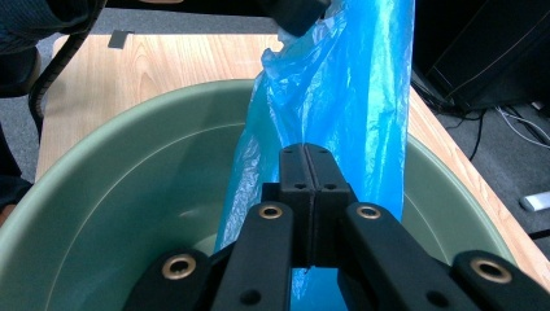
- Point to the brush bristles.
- Not found.
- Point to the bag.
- <350, 84>
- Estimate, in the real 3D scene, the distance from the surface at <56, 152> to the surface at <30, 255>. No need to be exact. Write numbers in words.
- Two hundred seventy-seven millimetres.
